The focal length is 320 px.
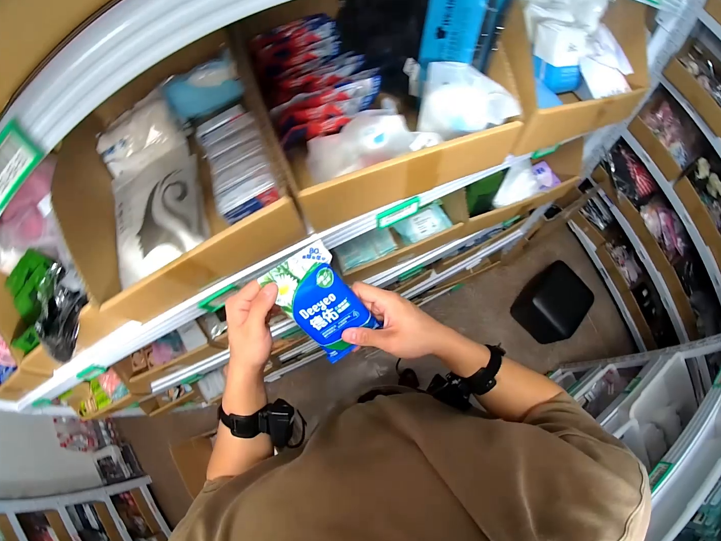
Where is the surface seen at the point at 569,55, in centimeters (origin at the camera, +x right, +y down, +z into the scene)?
(39.4, -41.0, 39.2)

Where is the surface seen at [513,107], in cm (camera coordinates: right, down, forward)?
(19.4, -20.7, 32.7)

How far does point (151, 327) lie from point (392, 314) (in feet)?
1.20

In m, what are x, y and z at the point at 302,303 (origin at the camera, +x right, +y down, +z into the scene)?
(-0.064, 0.036, 0.340)

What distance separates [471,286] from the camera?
5.378 ft

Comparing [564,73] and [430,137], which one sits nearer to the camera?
[430,137]

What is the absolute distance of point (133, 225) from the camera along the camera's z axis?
0.39 m

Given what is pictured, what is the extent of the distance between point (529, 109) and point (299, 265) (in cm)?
35.5

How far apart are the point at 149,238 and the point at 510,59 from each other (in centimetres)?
55.1

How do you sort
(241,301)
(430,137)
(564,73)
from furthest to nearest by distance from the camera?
(564,73)
(430,137)
(241,301)

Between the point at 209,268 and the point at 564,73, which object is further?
the point at 564,73

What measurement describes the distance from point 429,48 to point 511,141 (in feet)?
0.57

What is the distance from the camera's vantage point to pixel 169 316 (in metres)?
0.40

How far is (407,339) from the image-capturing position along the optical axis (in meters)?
0.36

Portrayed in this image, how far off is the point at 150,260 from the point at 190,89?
1.014 ft

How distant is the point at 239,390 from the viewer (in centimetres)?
35.0

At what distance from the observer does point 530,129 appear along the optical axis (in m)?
0.36

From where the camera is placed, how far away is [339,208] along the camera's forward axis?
0.42 metres

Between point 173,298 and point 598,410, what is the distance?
1.46 metres

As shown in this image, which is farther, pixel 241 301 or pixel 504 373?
pixel 504 373

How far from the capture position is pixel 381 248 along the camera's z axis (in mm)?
734

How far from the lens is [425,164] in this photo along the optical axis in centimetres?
35.2

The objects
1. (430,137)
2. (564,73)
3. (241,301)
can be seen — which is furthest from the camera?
(564,73)
